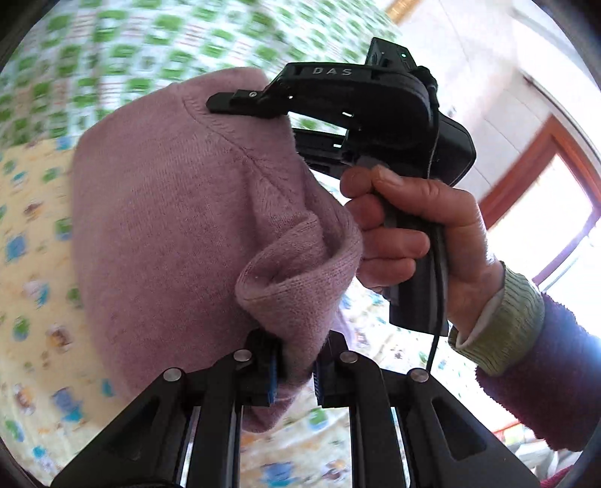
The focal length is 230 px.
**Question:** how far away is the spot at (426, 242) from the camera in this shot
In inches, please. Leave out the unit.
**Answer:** 4.6

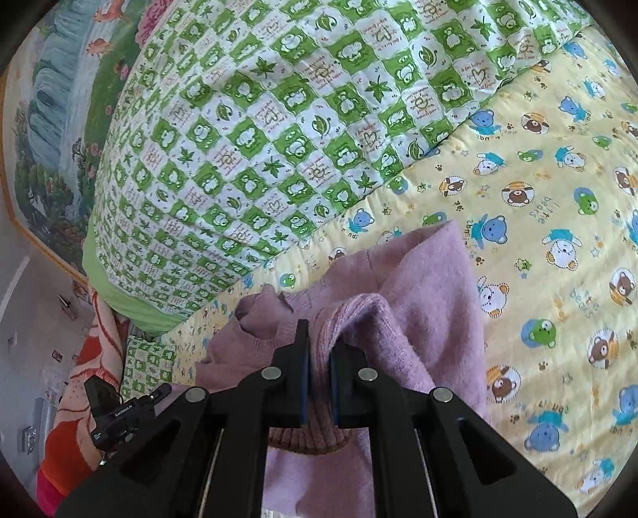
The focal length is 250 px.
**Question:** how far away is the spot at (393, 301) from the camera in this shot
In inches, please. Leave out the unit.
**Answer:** 7.0

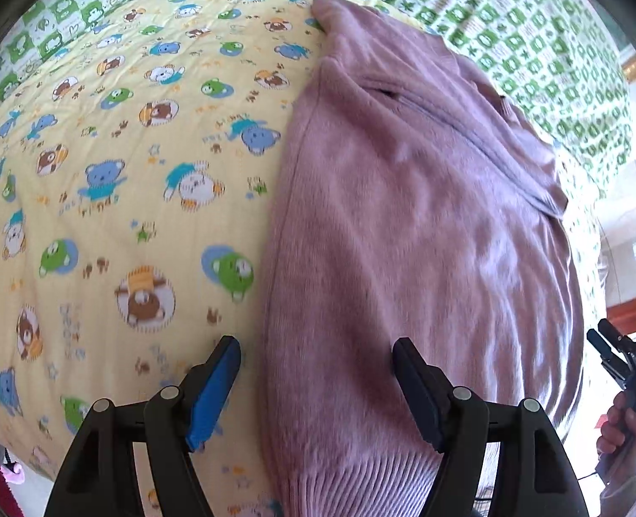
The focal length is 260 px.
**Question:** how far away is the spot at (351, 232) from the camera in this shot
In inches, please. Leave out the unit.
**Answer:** 5.2

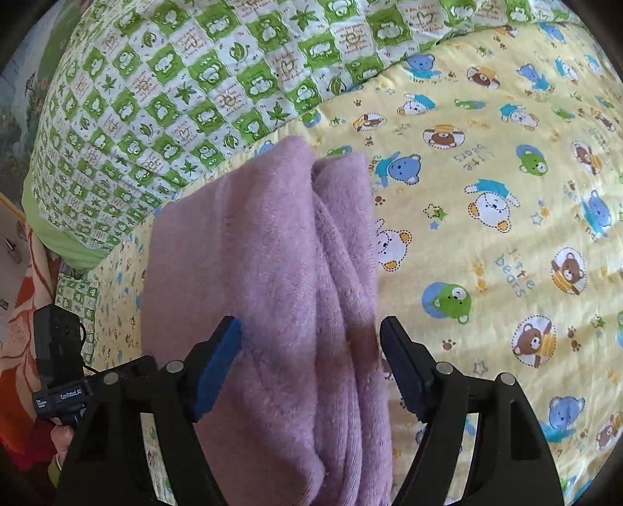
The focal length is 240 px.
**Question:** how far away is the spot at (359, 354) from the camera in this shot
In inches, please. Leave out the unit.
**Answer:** 4.5

